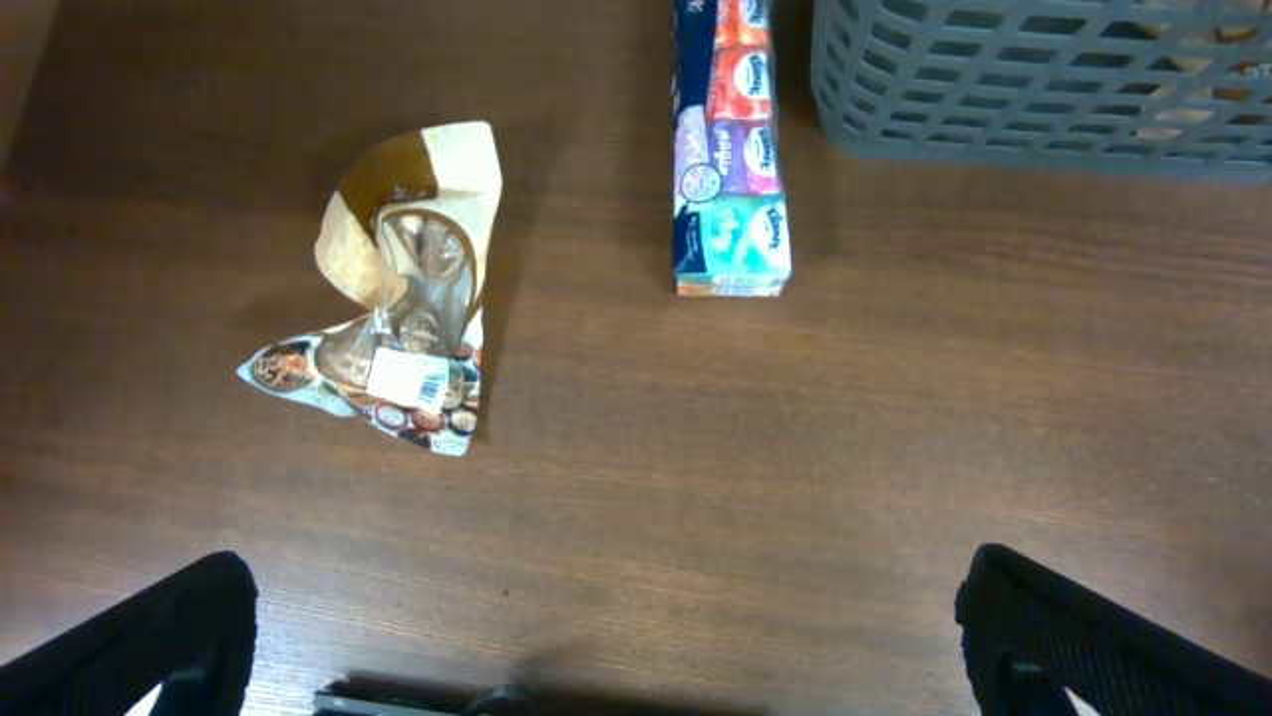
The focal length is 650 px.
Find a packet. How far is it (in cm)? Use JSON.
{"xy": [386, 368], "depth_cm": 40.5}
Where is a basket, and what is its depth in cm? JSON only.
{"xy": [1119, 86], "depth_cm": 33.6}
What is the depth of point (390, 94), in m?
0.505
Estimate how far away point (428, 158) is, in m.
0.424
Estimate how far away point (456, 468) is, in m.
0.436
